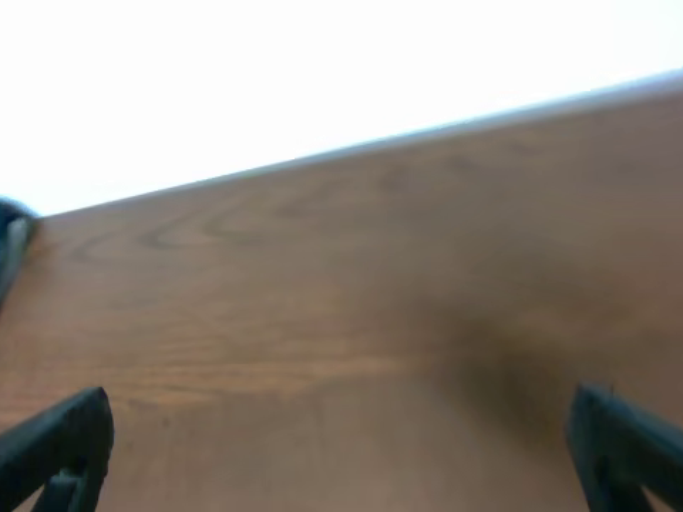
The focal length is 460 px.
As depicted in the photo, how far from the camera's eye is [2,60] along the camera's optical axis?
1.811ft

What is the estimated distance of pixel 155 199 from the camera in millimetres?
691

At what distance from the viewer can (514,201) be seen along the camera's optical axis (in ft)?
1.73

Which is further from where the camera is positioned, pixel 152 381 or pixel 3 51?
pixel 3 51

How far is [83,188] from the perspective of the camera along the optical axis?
701 millimetres

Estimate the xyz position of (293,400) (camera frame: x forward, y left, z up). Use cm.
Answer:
(43.3, 4.5, -13.6)

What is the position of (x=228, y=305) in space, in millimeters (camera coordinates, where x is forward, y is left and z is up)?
(527, 130, -56)

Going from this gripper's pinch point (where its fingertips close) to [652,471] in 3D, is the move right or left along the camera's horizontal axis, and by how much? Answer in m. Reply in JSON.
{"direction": "right", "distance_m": 0.049}

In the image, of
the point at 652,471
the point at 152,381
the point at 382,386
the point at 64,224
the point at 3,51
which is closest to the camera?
the point at 652,471

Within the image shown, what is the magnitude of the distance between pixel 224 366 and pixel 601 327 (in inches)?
14.21

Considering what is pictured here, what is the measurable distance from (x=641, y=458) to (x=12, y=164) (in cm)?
81.6

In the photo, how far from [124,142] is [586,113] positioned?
622mm

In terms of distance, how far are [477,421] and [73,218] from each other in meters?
0.65

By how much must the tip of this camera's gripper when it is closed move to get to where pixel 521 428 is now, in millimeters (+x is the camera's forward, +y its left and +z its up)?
(276, -146, -104)

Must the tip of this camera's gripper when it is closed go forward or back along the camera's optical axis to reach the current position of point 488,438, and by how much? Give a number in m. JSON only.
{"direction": "forward", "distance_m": 0.277}

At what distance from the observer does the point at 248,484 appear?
1.284 ft

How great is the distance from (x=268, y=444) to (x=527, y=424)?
0.22 metres

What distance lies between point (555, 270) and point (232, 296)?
13.68 inches

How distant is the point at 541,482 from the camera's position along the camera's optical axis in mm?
344

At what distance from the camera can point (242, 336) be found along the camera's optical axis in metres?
0.49

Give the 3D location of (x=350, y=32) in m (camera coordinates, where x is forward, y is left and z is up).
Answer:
(0.524, -0.010, 0.256)

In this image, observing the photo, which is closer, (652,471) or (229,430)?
(652,471)

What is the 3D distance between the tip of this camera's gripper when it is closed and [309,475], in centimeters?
32.8

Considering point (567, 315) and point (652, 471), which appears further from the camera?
point (567, 315)

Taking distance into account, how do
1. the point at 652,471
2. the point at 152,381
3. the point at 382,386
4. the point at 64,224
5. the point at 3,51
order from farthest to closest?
the point at 64,224
the point at 3,51
the point at 152,381
the point at 382,386
the point at 652,471

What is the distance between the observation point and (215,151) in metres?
0.65

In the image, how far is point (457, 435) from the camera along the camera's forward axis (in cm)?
37.9
